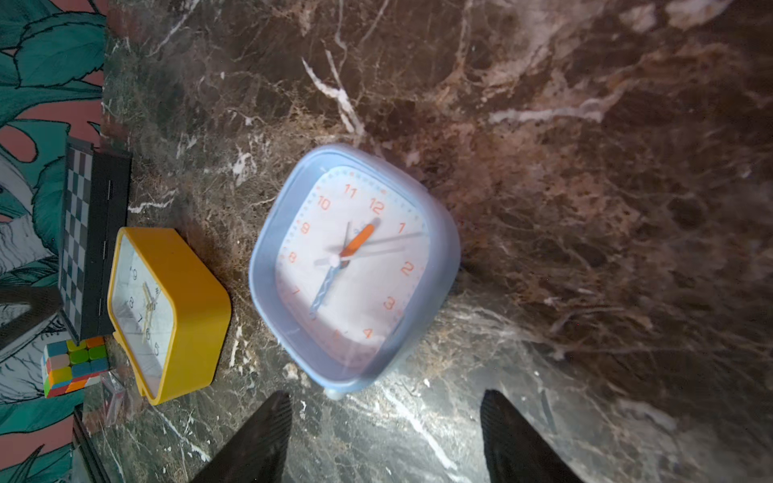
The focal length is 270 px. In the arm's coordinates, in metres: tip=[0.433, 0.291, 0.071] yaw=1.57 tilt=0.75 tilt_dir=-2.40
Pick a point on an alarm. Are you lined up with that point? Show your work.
Alarm: at (173, 369)
Spot straight below the gripper: (438, 360)
Error right in the picture ~ -0.207 m
Error up in the picture ~ -0.033 m
Picture right, in the arm's axes = (cos(yaw), sin(yaw)) = (cos(1.57), sin(1.57)) = (0.001, 1.000)
Picture up, in the arm's axes = (-sin(yaw), cos(yaw)) = (-1.000, 0.001)
Move = error right * picture right + error up * picture up = -0.207 * (0.001, 1.000) + (-0.033) * (-1.000, 0.001) = (0.033, -0.207) m
Goal = tip + move = (0.433, 0.291) + (0.033, -0.207) = (0.466, 0.084) m
Length of the move = sqrt(0.033**2 + (-0.207)**2) = 0.210 m
Lined up (within 0.02 m)? 0.210 >= 0.02, so no
